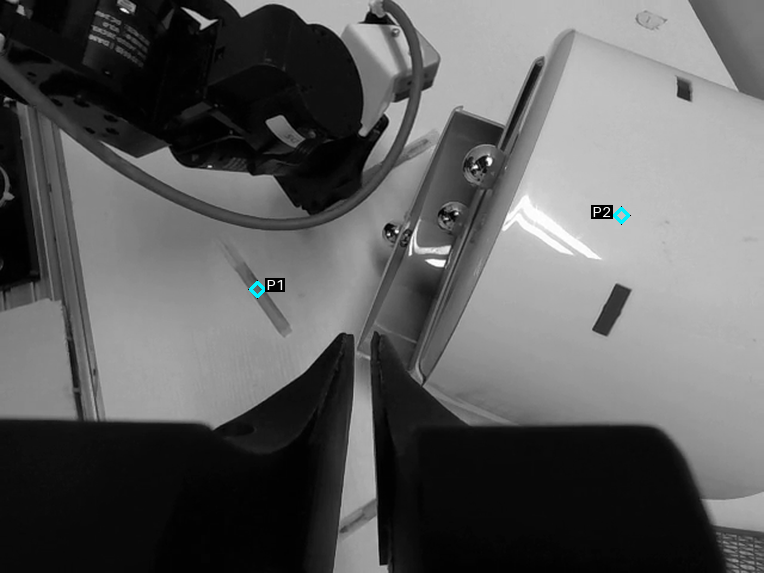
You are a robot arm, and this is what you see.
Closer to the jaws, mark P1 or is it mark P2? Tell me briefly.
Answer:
Mark P2 is nearest.
